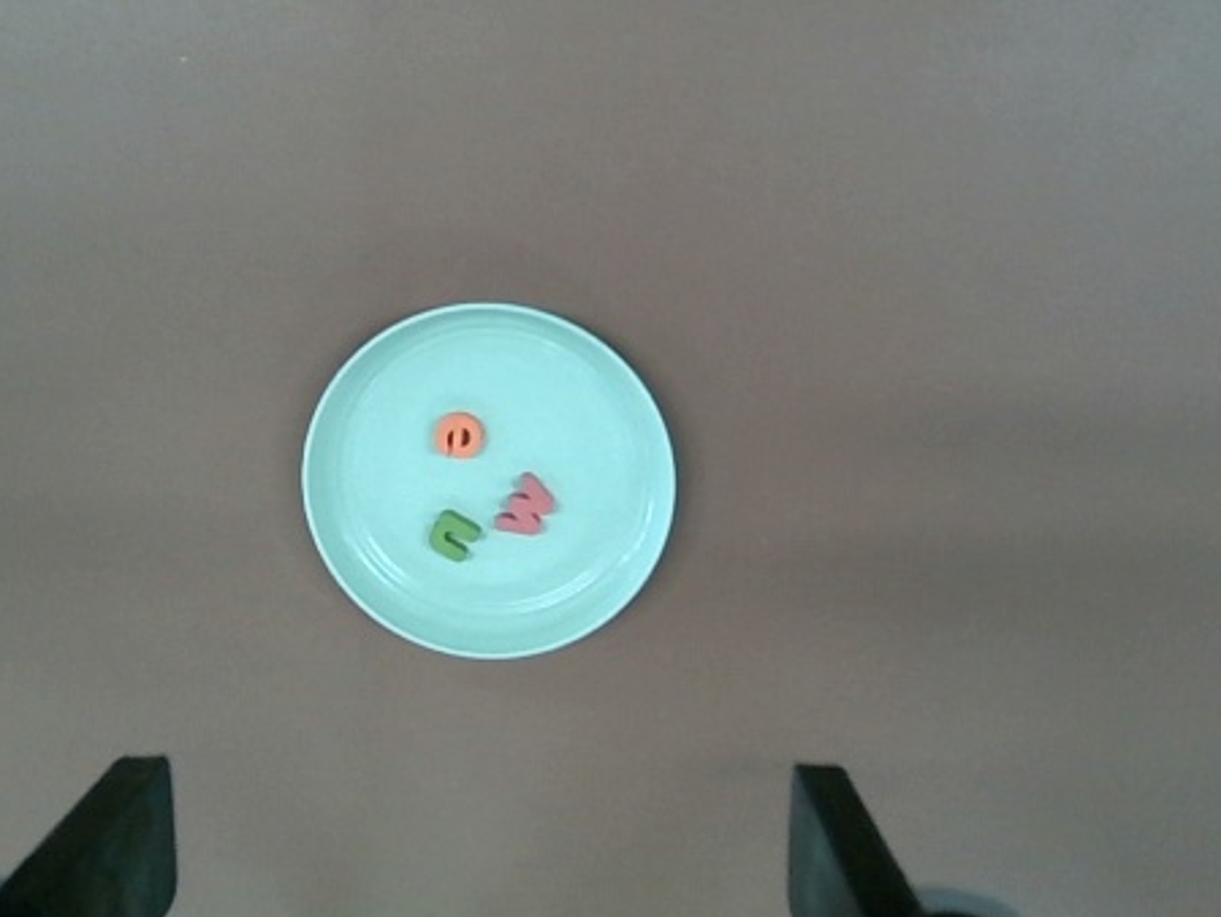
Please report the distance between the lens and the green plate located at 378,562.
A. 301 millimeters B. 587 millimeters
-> B.
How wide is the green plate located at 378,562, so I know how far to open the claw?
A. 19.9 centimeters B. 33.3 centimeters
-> A.
